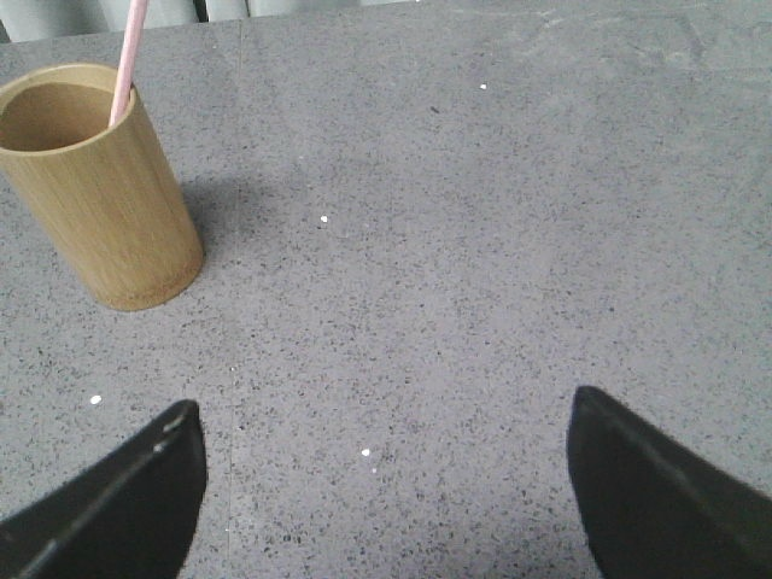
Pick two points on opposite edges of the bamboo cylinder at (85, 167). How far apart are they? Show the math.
True span ≈ 14.7 cm
Edge pixels: (42, 69), (146, 306)
Span in pixels = √((146 − 42)² + (306 − 69)²) = 259 px
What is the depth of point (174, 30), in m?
0.609
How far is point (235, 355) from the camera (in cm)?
36.2
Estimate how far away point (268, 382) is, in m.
0.349
